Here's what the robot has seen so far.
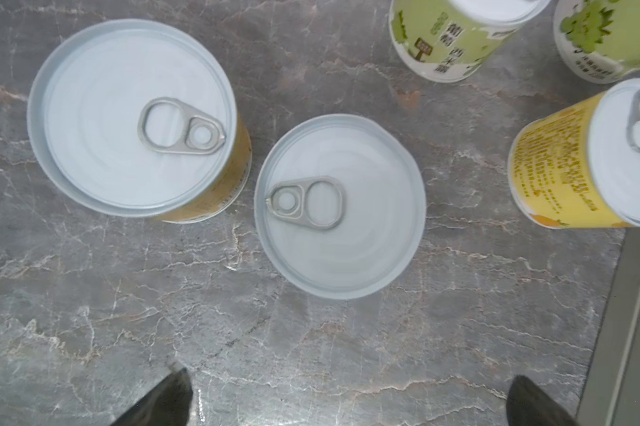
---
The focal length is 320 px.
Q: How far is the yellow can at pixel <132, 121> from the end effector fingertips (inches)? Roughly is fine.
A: That's about 5 inches.
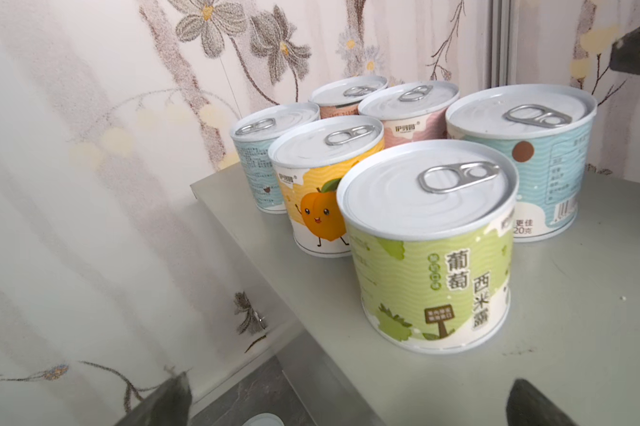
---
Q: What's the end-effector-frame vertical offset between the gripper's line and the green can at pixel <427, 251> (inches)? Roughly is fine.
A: Moving 1 inch up aligns it.
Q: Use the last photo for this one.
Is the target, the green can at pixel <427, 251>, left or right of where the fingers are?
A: Right.
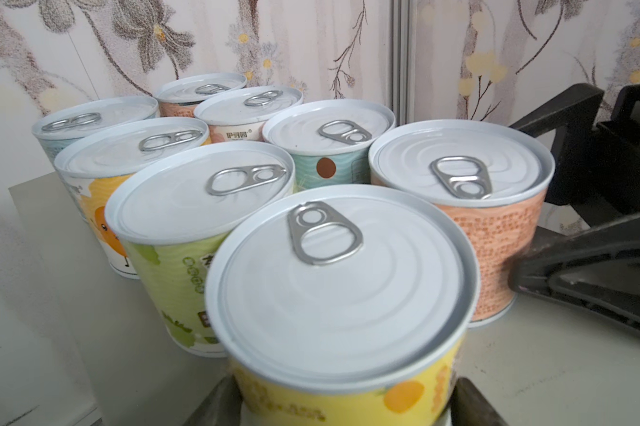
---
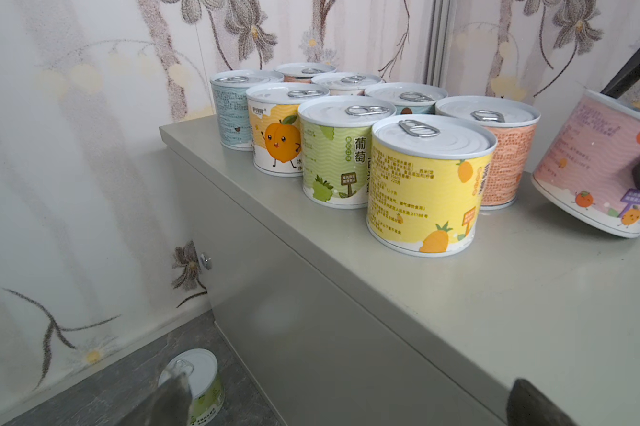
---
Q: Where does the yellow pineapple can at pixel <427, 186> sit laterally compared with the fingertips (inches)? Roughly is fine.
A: My estimate is 2 inches to the right.
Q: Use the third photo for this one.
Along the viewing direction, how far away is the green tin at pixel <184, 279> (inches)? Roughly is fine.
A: Somewhere near 5 inches.
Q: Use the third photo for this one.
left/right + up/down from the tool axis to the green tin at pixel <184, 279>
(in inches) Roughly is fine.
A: Approximately 2 inches to the left and 1 inch up.
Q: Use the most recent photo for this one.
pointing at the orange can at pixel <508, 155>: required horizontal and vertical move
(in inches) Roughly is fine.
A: Shift 5 inches to the right and 1 inch up.
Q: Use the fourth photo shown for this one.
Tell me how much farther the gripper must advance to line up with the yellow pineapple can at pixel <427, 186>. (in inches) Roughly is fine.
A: 4 inches more.
